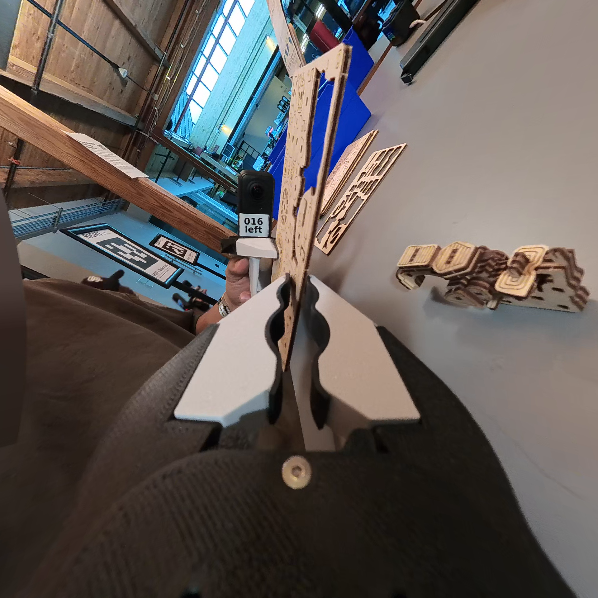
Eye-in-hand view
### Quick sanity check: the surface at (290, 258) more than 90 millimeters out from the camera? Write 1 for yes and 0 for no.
1

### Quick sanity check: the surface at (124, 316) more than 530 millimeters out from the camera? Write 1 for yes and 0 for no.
0

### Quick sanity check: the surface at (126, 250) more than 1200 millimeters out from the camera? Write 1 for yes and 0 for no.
0

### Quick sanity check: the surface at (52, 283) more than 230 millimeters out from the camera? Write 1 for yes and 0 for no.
1

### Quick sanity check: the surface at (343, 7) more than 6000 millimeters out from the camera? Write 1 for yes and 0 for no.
0

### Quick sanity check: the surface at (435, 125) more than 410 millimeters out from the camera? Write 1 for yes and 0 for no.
0

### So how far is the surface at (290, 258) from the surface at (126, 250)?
907 millimeters

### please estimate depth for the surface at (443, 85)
306 millimeters

